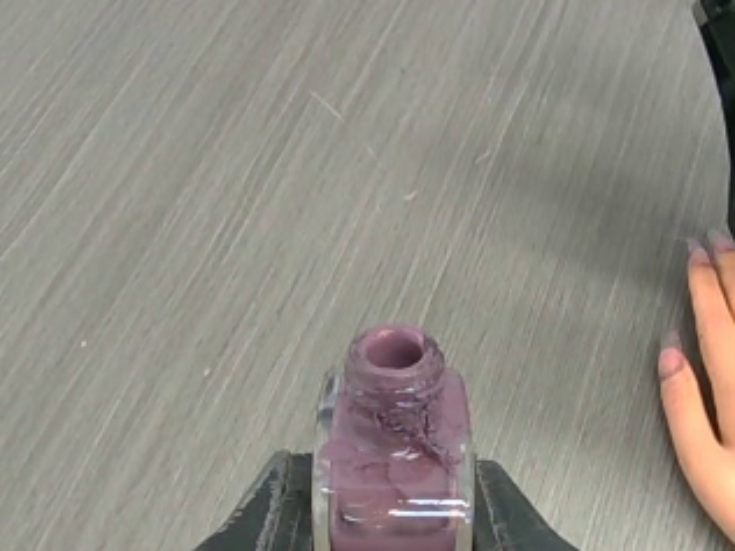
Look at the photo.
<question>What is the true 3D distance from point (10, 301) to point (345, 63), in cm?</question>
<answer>23.0</answer>
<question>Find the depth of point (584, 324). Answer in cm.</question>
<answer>44.0</answer>
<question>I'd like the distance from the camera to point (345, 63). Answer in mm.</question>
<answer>547</answer>
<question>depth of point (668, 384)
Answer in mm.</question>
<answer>402</answer>
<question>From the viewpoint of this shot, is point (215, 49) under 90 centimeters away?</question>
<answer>yes</answer>
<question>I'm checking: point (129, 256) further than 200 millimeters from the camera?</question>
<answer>yes</answer>
